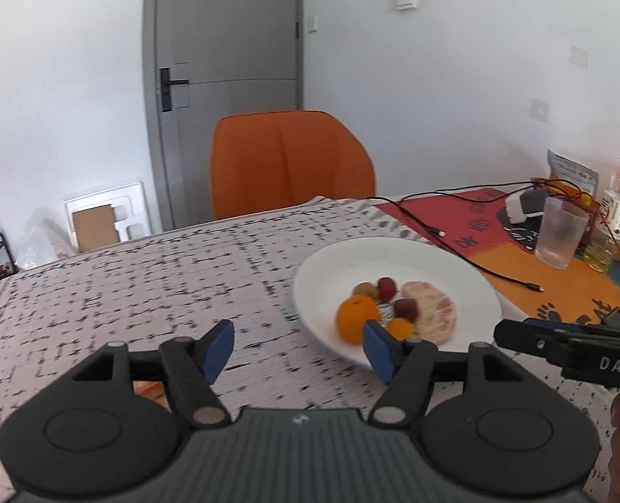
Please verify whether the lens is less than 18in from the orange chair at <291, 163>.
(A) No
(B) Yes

A

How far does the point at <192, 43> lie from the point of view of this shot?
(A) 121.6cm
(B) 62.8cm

A

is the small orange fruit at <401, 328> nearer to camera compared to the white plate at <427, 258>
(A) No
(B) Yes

B

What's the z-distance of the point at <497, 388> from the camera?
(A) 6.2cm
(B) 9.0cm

A

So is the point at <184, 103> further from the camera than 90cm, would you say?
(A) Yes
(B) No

A

